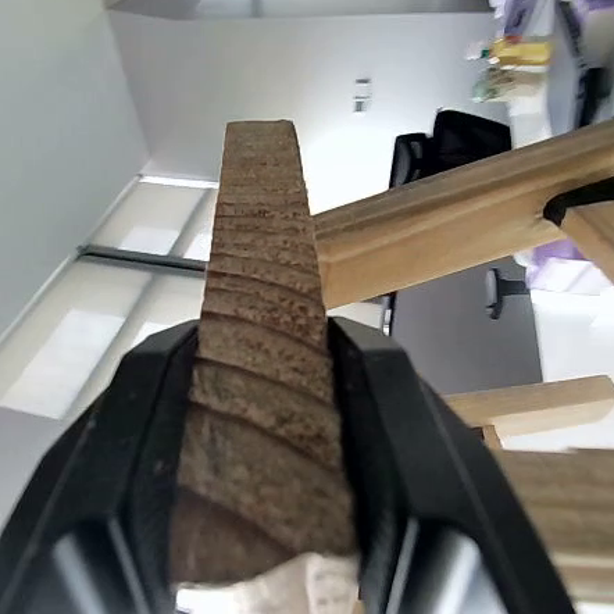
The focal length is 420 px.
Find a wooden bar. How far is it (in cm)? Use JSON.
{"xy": [466, 217], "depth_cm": 16.1}
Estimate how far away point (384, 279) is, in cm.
16.7
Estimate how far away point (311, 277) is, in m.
0.114
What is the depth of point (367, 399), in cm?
7.4
